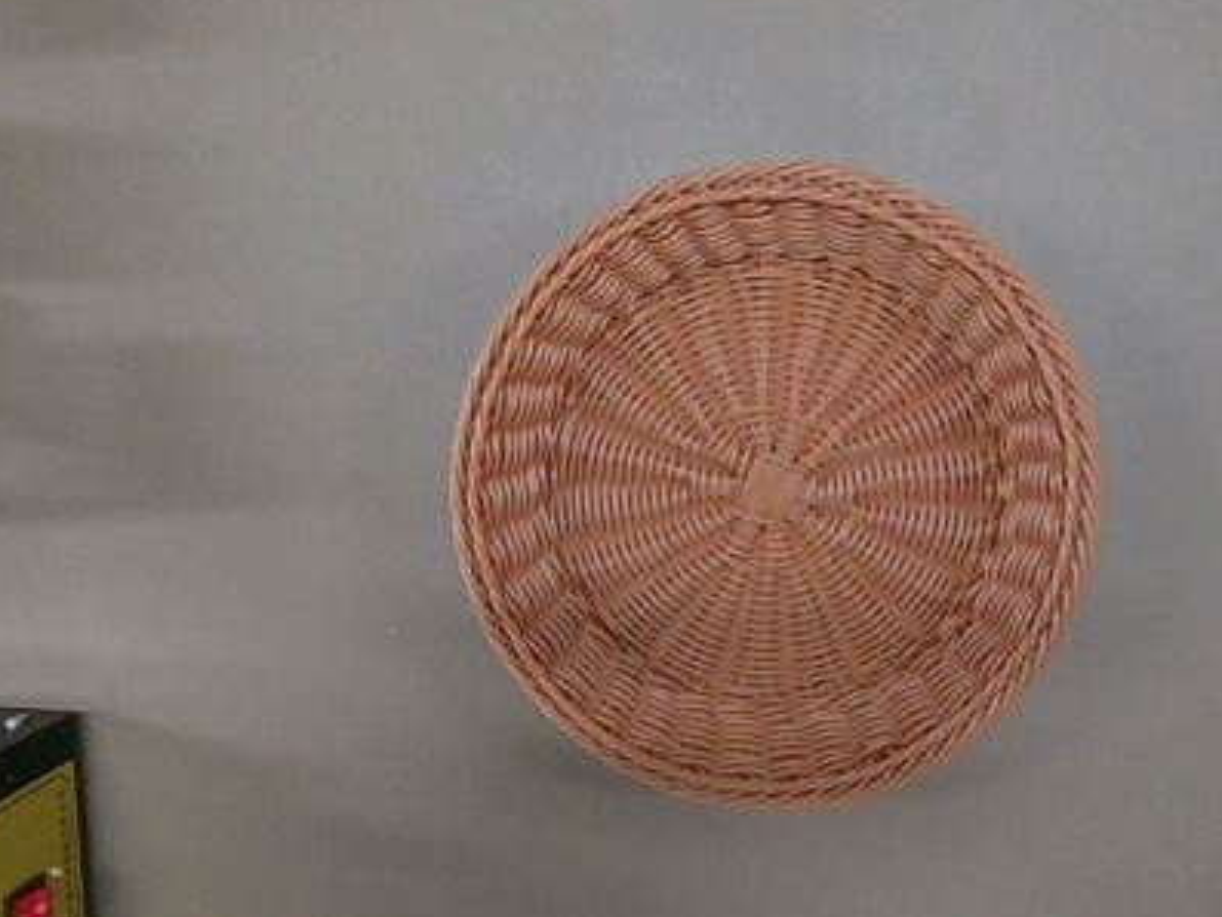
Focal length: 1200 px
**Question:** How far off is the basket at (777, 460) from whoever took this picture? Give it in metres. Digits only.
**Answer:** 0.576

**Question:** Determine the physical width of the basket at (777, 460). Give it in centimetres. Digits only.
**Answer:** 28.8

